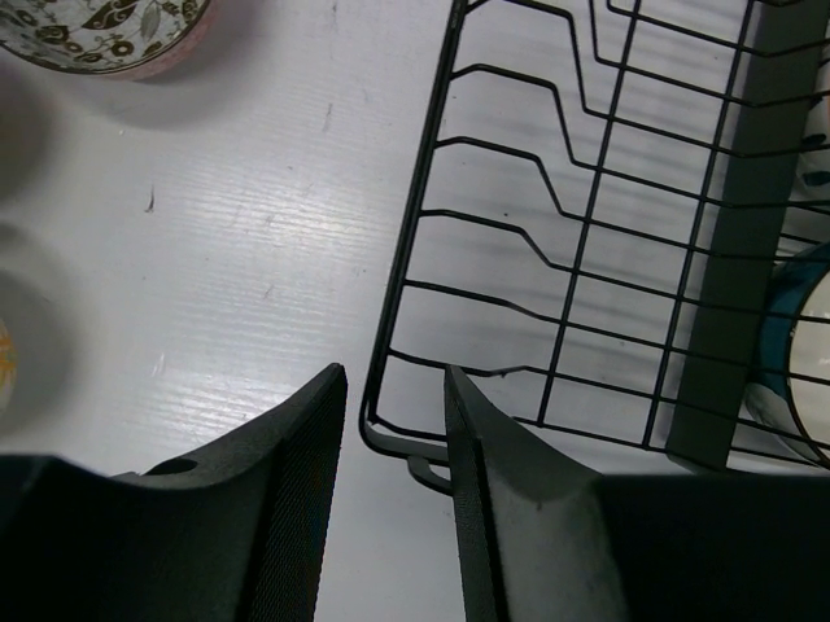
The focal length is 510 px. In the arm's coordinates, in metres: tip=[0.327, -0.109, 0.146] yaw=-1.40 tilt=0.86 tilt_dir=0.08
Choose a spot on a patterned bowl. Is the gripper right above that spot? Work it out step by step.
Patterned bowl: pixel (131, 39)
Going straight down, the gripper lands at: (391, 369)
Error right in the image ≈ -0.128 m
Error up in the image ≈ 0.156 m
Image right, in the arm's axes = (cos(yaw), sin(yaw)) = (cos(-1.40), sin(-1.40)) = (0.170, -0.985)
Image up, in the arm's axes = (-sin(yaw), cos(yaw)) = (0.985, 0.170)
Move = error right × image right + error up × image up = -0.128 × (0.170, -0.985) + 0.156 × (0.985, 0.170) = (0.132, 0.153) m
Target = tip + move = (0.327, -0.109) + (0.132, 0.153) = (0.459, 0.044) m
Length of the move = √(0.132² + 0.153²) = 0.202 m
Lined up (within 0.02 m)? 0.202 ≥ 0.02, so no
